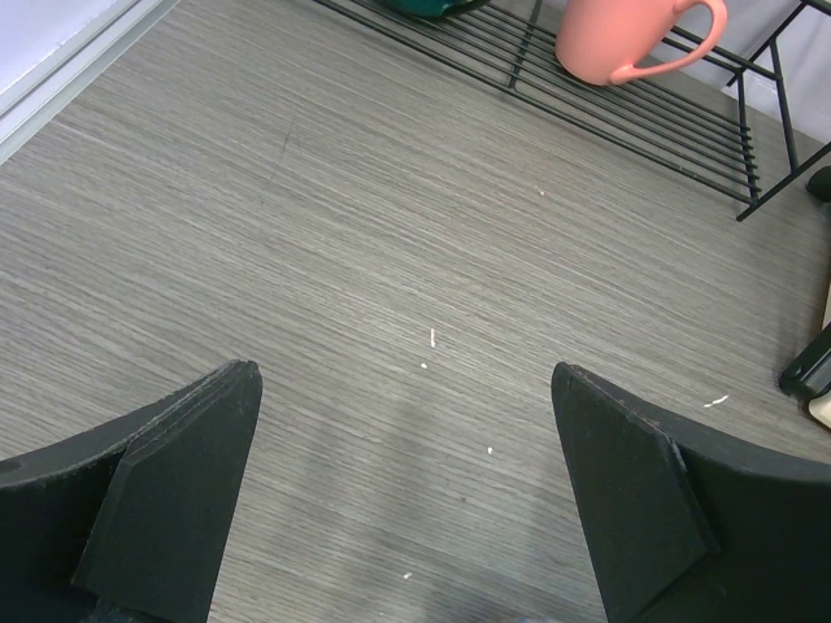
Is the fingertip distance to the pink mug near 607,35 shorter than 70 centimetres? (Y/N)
Y
